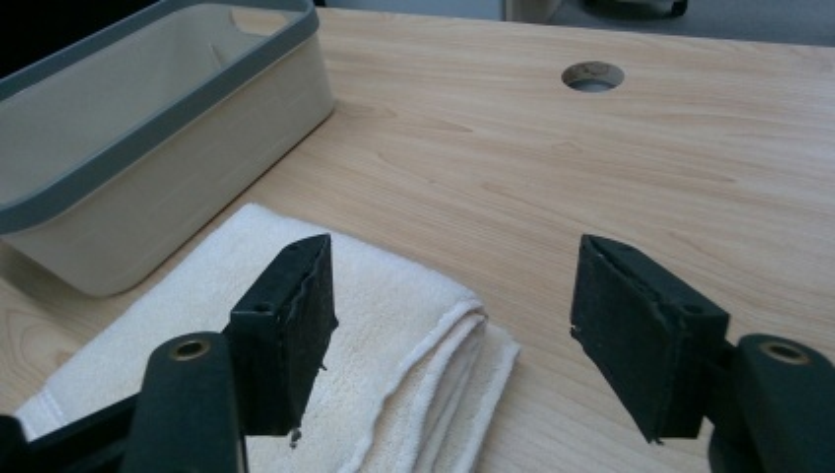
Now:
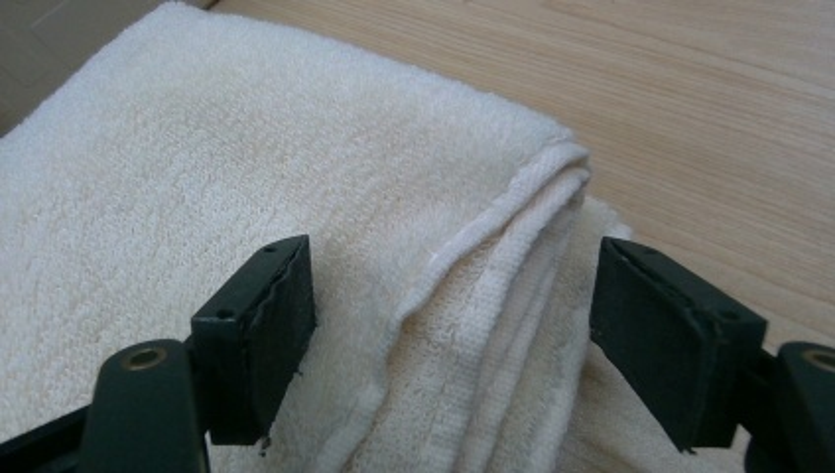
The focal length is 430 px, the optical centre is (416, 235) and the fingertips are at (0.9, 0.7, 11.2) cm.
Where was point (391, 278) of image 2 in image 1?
[378, 375]
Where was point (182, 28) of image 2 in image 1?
[263, 228]
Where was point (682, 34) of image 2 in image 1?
[569, 209]
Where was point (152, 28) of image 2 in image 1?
[244, 225]
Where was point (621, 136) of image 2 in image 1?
[529, 278]
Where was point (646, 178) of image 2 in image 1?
[541, 310]
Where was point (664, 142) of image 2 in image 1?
[554, 285]
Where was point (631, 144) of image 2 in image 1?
[534, 284]
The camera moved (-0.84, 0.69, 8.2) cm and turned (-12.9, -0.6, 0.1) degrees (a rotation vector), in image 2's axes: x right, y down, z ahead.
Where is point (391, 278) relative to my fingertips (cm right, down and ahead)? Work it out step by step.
Match in image 1: (378, 375)
Lens distortion: small
With the camera's turn undone = (378, 375) rotated by (12.9, 0.6, -0.1) degrees = (384, 274)
Parallax in x = 384 - 391 = -7 px, too small to triangulate
Depth ≈ 8.7 cm
Right of the camera = (x - centre x) · depth / focal length = (391 - 416) · 8.7 / 430 = -0.5 cm
Down from the camera = (y - centre y) · depth / focal length = (278 - 235) · 8.7 / 430 = 0.9 cm
Offset = (right, down, depth) - fingertips = (-0.5, 0.9, 8.7) - (0.9, 0.7, 11.2) = (-1.4, 0.2, -2.5) cm
Between the fingers? yes
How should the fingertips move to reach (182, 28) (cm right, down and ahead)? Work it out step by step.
Match in image 1: (263, 228)
Lens distortion: small
With the camera's turn undone = (263, 228) rotated by (12.9, 0.6, -0.1) degrees = (264, 130)
Parallax in y = 130 - 28 = 102 px
Pixels from centre = 130 - 235 = -105 px
Depth = (focal length · move down - pixels from centre · move ahead) / parallax = (430 · 0.69 - (-105) · 8.2) / 102 = (296.7 - (-861)) / 102 = 1157.7 / 102 = 11.3 cm
Right of the camera = (x - centre x) · depth / focal length = (182 - 416) · 11.3 / 430 = -6.1 cm
Down from the camera = (y - centre y) · depth / focal length = (28 - 235) · 11.3 / 430 = -5.4 cm
Offset = (right, down, depth) - fingertips = (-6.1, -5.4, 11.3) - (0.9, 0.7, 11.2) = (-7.0, -6.1, 0.1) cm
Between the fingers? no
